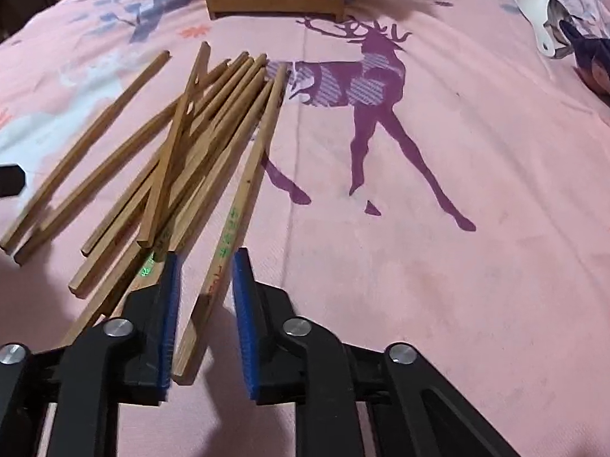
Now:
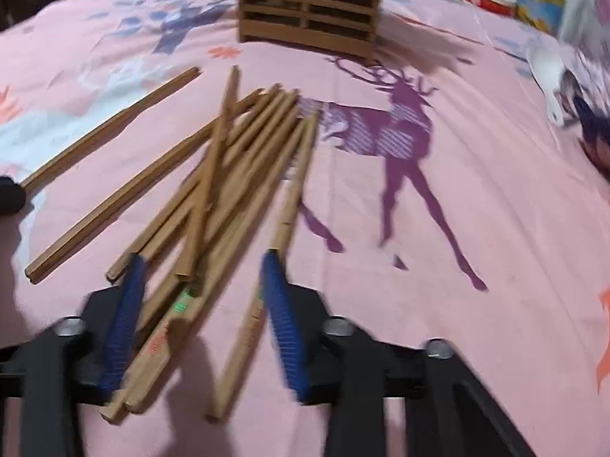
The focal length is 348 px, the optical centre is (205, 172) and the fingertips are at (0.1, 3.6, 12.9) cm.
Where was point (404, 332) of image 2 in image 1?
[380, 282]
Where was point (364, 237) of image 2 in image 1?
[333, 187]
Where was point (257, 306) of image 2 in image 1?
[219, 264]
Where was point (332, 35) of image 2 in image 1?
out of view
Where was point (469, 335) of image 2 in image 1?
[458, 283]
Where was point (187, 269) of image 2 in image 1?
[149, 234]
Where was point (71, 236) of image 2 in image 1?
[51, 220]
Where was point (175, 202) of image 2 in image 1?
[142, 177]
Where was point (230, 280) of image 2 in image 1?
[193, 242]
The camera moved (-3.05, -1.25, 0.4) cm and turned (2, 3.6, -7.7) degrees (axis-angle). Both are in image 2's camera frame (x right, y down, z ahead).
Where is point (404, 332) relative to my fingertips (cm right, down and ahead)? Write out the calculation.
Match in image 1: (380, 282)
Lens distortion: too large to triangulate
Estimated depth ≈ 12.1 cm
Right of the camera ≈ 8.6 cm
Down from the camera ≈ 6.9 cm
Offset = (right, down, depth) − fingertips = (8.6, 6.9, 12.1) − (0.1, 3.6, 12.9) = (8.5, 3.3, -0.8) cm
Between the fingers? no
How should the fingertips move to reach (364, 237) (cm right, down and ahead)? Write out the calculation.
Match in image 1: (333, 187)
Lens distortion: too large to triangulate
Estimated depth ≈ 16.0 cm
Right of the camera ≈ 8.0 cm
Down from the camera ≈ 3.3 cm
Offset = (right, down, depth) − fingertips = (8.0, 3.3, 16.0) − (0.1, 3.6, 12.9) = (7.9, -0.3, 3.1) cm
Between the fingers? no
